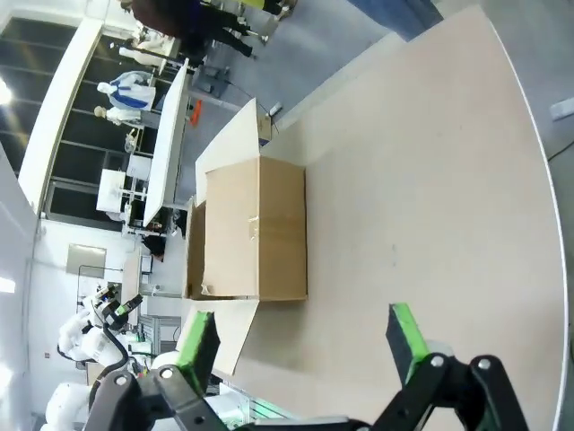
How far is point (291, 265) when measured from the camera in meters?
0.553

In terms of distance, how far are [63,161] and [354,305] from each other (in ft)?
21.403

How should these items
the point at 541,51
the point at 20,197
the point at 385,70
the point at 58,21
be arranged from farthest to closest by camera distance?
the point at 58,21 > the point at 20,197 > the point at 541,51 > the point at 385,70

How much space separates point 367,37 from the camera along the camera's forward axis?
1.789 m

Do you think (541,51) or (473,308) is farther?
(541,51)

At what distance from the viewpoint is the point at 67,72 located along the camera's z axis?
192.74 inches

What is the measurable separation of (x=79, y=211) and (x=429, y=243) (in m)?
6.316

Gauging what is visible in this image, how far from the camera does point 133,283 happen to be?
2150mm

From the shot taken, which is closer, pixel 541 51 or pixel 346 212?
pixel 346 212

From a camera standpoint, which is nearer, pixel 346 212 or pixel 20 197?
pixel 346 212

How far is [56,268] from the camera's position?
4716mm

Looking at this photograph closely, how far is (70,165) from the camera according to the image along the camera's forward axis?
517.1 cm

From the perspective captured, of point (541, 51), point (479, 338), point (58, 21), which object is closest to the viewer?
point (479, 338)

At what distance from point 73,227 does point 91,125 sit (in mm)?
2082

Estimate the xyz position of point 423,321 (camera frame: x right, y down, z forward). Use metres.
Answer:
(0.167, 0.120, 0.363)

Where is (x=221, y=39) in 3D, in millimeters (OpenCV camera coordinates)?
(-686, -1891, 2913)

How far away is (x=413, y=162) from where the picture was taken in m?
0.412

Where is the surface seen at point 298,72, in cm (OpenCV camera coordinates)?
(8.3, -122.4, 241.7)

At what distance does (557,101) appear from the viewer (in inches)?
32.26

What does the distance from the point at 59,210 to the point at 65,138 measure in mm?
1420

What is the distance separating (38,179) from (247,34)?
14.515 ft

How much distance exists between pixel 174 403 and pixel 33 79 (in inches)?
278.95

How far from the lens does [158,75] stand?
5206 millimetres
